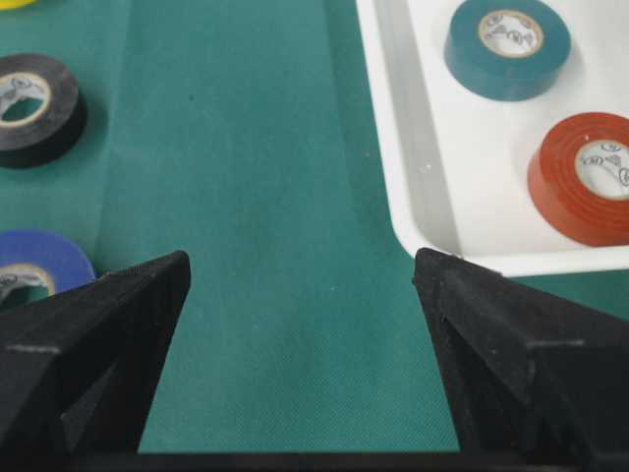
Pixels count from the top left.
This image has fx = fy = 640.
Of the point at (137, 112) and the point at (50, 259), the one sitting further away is the point at (137, 112).
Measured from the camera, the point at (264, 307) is 31.0 centimetres away.
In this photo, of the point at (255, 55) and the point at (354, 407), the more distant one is the point at (255, 55).
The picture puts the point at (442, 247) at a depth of 32.8 centimetres.
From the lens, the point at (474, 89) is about 37.0 centimetres away.
